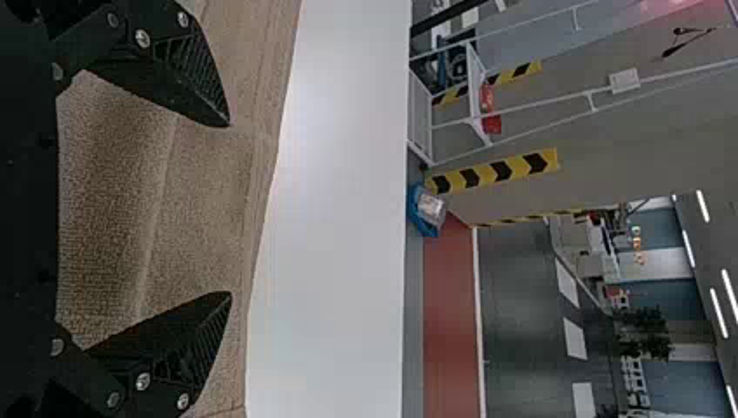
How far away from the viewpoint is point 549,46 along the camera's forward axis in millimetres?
2235

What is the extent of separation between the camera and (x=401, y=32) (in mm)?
583

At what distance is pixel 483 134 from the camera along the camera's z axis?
2.085 m

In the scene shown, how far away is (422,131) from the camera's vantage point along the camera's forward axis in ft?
7.804

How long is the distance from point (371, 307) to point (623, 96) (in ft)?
6.755

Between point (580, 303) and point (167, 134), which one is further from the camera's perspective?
point (580, 303)

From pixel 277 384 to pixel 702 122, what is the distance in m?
2.128

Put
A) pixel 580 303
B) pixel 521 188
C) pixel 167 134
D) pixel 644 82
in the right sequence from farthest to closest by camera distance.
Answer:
pixel 580 303
pixel 521 188
pixel 644 82
pixel 167 134

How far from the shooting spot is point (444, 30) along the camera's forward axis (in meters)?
3.230

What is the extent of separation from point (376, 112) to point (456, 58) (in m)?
2.465

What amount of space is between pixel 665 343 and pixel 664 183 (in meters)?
12.938

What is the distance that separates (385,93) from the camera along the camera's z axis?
20.06 inches

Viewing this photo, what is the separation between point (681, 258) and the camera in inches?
457.96

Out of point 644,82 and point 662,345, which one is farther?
point 662,345

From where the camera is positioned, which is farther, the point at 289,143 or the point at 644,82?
the point at 644,82

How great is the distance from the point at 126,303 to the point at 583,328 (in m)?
8.534

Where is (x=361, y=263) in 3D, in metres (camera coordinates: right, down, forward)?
(-0.014, 0.059, 0.394)

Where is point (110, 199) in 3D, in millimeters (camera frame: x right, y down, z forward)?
(-140, -4, 199)

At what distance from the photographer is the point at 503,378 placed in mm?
3108

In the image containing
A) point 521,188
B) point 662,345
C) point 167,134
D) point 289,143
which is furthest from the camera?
point 662,345

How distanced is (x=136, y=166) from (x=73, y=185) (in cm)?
3.1

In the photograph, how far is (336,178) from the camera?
389mm

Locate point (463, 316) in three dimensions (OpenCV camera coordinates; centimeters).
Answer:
(62.8, 76.6, 266.1)
